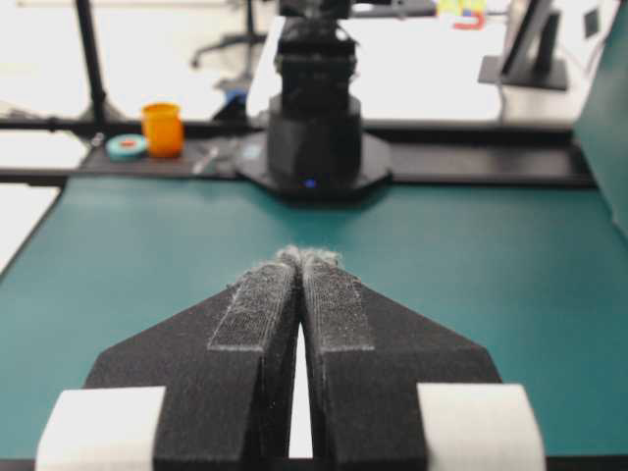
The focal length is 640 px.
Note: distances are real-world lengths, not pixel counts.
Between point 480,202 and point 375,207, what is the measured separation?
5.19 inches

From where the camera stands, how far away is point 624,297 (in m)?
0.62

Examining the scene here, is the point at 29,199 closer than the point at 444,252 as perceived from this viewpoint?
No

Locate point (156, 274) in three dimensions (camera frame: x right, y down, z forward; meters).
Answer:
(-0.158, 0.030, 0.654)

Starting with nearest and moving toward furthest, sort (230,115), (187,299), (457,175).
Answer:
(187,299) → (457,175) → (230,115)

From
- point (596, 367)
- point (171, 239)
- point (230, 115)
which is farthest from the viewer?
point (230, 115)

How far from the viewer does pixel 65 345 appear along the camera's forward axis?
22.05 inches

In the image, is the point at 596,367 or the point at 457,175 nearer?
the point at 596,367

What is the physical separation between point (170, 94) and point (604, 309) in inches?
50.49

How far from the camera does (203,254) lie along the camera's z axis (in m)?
0.69

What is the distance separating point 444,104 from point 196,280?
619 millimetres

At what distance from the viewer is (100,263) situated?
2.205 ft

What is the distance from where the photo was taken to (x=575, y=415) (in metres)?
0.49

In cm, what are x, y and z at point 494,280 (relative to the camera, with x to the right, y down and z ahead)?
(18.7, 3.6, 64.7)

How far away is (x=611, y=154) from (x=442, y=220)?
0.730 ft

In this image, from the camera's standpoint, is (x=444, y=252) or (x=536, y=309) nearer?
(x=536, y=309)

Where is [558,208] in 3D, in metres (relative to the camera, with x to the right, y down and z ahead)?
(0.304, -0.044, 0.778)

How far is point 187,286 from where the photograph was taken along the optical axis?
63.7 cm

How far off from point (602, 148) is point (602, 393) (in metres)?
0.40

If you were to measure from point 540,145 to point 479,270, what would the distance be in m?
0.37

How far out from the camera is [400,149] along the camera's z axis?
3.037 feet

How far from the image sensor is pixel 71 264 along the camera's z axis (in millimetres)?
670

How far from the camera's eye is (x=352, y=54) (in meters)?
0.72
